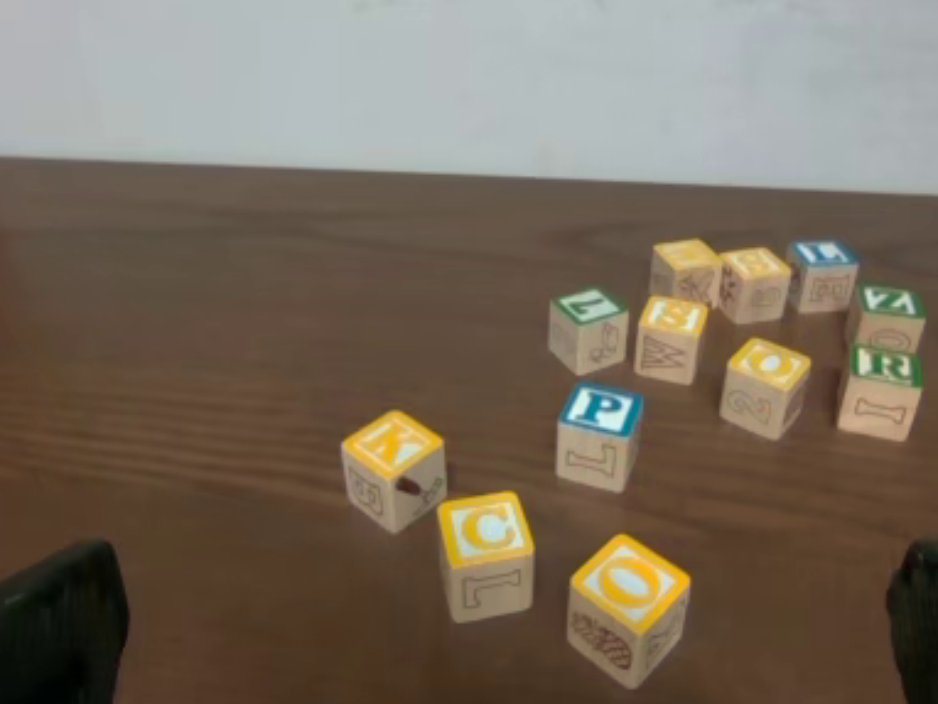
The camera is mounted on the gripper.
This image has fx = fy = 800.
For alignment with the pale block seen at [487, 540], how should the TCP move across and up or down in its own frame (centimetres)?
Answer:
Left 0.4 centimetres, down 12.2 centimetres.
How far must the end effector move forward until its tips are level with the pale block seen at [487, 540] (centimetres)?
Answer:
~14.0 centimetres.
